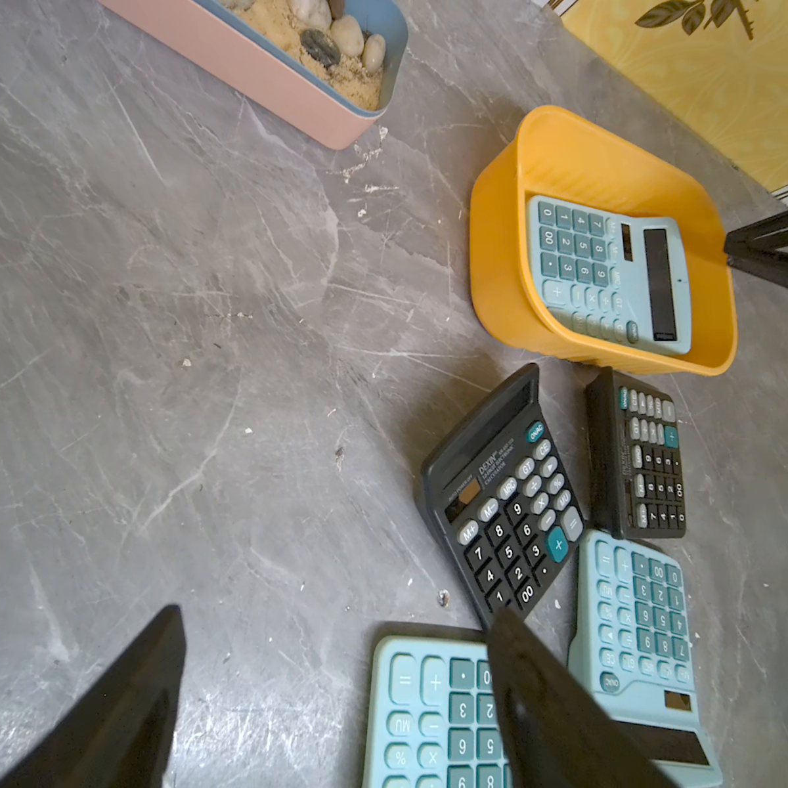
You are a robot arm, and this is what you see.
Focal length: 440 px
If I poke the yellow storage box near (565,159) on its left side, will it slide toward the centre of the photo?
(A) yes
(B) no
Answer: B
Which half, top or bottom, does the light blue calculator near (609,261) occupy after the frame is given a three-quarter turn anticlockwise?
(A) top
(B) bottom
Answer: B
